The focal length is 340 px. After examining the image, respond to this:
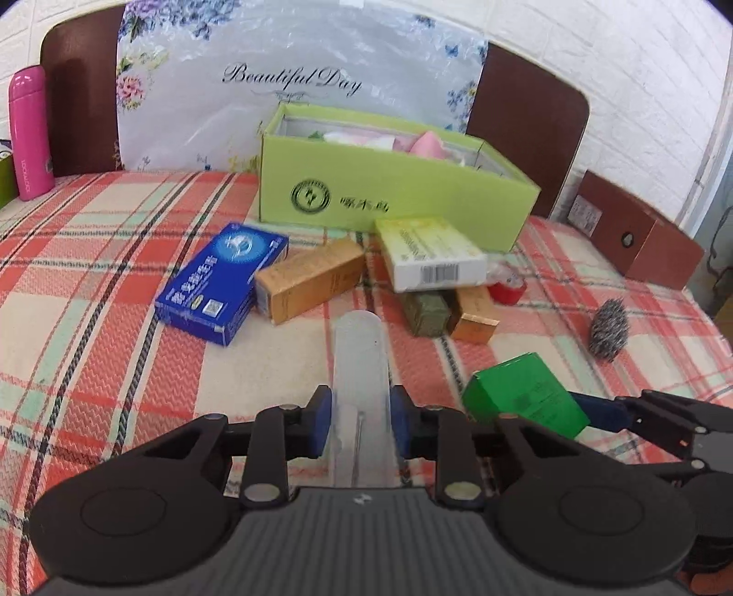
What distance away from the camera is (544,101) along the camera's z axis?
0.38 meters

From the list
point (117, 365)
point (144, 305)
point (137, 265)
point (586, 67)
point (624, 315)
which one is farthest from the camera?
point (586, 67)

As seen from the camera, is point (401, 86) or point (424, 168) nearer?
point (424, 168)

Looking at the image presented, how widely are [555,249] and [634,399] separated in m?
0.31

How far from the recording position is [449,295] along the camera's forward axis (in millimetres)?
260

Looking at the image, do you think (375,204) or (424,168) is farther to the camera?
(375,204)

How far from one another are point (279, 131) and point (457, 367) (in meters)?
0.30

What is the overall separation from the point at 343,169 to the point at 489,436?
25.5 centimetres

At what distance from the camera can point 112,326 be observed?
0.615 feet

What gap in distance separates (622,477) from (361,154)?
0.929 ft

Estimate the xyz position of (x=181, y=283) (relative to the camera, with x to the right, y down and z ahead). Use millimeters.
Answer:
(-122, -18, 207)

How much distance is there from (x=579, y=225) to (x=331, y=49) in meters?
0.49

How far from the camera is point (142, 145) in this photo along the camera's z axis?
358 mm

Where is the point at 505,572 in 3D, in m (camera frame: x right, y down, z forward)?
(0.022, 0.041, 0.037)

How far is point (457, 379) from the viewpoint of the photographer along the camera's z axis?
220 mm

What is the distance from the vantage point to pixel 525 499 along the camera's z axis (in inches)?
2.09

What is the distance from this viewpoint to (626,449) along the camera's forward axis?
0.641ft

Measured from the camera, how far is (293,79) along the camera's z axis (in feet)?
1.12

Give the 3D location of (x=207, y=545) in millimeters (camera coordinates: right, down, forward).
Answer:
(-25, 39, 42)

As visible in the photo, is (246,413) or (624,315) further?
(624,315)

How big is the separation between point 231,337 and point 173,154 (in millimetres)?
339

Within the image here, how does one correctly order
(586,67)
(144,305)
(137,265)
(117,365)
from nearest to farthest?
(117,365)
(144,305)
(137,265)
(586,67)

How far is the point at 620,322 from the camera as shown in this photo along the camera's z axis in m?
0.26
